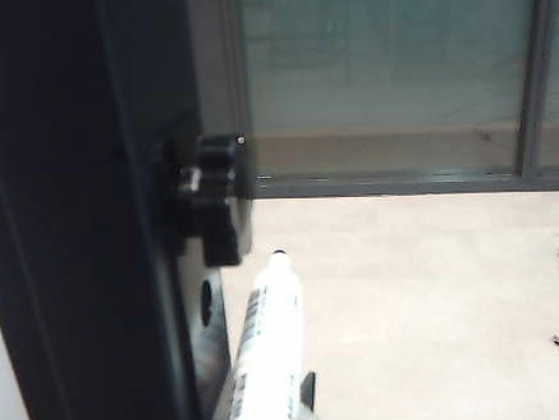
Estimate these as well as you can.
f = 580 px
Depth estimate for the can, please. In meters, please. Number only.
Not visible.
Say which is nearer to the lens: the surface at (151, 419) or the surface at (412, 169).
surface at (151, 419)
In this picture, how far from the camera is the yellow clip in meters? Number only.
Not in this picture.
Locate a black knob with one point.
(214, 192)
